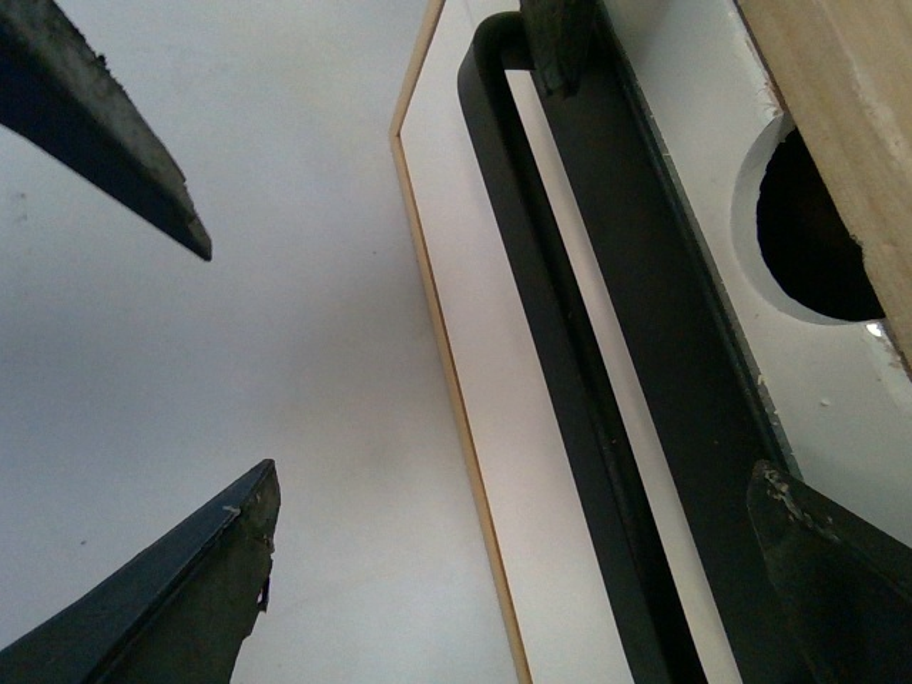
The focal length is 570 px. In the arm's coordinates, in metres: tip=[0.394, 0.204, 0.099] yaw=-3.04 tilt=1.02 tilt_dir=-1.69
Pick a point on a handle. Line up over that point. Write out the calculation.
Handle: at (557, 342)
Where the gripper would land: (338, 560)
Gap right in the image ≈ 0.012 m
Gap up in the image ≈ 0.027 m
Image right, in the arm's axes = (cos(yaw), sin(yaw)) = (cos(-3.04), sin(-3.04)) = (-0.995, -0.101)
Image up, in the arm's axes = (-sin(yaw), cos(yaw)) = (0.101, -0.995)
Move = gap right × image right + gap up × image up = 0.012 × (-0.995, -0.101) + 0.027 × (0.101, -0.995) = (-0.009, -0.028) m
New position = tip + move = (0.394, 0.204) + (-0.009, -0.028) = (0.385, 0.176) m
Length of the move = √((-0.009)² + (-0.028)²) = 0.029 m
Lined up before moving (within 0.02 m)? 0.029 ≥ 0.02, so no
